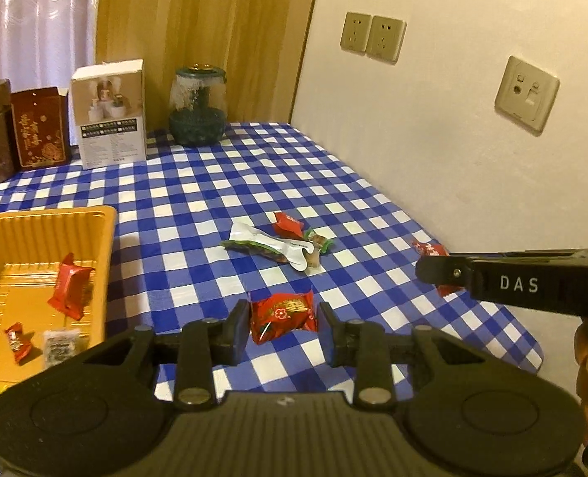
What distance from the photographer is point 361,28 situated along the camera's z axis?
1.707 feet

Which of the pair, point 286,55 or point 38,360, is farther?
point 286,55

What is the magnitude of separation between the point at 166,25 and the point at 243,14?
18.0 centimetres

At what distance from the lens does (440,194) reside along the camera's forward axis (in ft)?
1.575

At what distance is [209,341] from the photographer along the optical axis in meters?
0.094

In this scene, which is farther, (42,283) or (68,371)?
(42,283)

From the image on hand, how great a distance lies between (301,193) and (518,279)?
446mm

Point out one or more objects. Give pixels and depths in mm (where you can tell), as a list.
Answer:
- red box (41, 132): 412 mm
- white box (111, 114): 447 mm
- glass jar (198, 110)
- red flower-print candy (283, 312): 150 mm
- yellow tray (45, 219): 285 mm

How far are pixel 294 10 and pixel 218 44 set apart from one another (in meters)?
0.211

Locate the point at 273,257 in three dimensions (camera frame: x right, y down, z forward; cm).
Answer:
(-2.6, 2.4, 39.5)

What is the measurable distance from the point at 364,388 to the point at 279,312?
89 millimetres

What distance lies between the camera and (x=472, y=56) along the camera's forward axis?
1.161ft

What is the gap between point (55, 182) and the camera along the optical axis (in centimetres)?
43.1

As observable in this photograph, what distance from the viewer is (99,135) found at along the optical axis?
0.461m

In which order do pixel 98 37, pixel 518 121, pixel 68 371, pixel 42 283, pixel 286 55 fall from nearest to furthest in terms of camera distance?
pixel 68 371
pixel 42 283
pixel 518 121
pixel 98 37
pixel 286 55

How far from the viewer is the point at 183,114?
1.817ft

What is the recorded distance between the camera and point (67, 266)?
0.860ft

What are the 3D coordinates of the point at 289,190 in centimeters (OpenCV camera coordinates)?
(-0.7, -8.5, 54.0)
